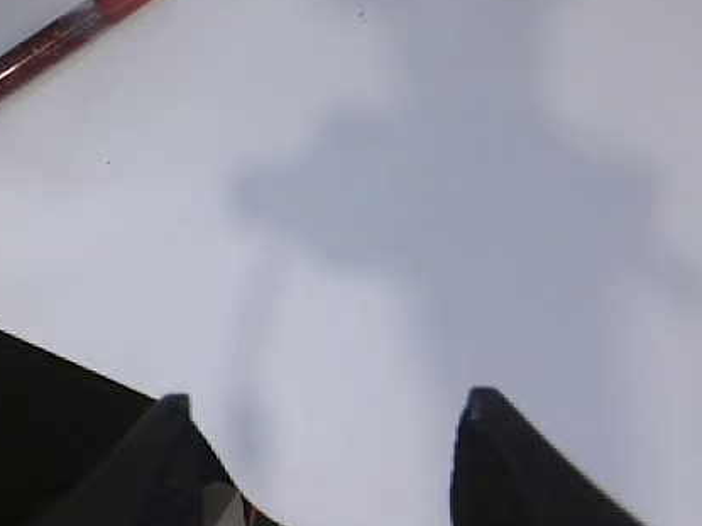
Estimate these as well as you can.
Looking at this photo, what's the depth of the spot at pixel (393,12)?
The spot at pixel (393,12) sits about 34.1 centimetres away.

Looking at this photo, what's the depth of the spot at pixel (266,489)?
The spot at pixel (266,489) sits about 33.5 centimetres away.

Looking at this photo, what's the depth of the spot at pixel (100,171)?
The spot at pixel (100,171) sits about 34.0 centimetres away.

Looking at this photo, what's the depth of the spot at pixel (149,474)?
The spot at pixel (149,474) sits about 9.2 centimetres away.

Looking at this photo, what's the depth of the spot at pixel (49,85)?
The spot at pixel (49,85) sits about 34.2 centimetres away.

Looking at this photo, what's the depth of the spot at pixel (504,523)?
The spot at pixel (504,523) sits about 9.4 centimetres away.

